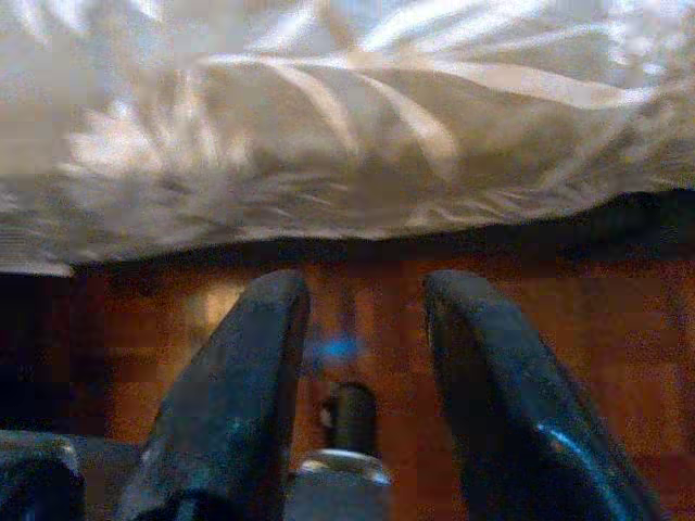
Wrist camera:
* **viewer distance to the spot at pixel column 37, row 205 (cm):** 33.6
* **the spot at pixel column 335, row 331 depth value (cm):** 69.9
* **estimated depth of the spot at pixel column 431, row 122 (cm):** 28.3
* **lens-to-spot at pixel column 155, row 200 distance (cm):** 33.9
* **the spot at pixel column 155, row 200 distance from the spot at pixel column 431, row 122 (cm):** 21.7
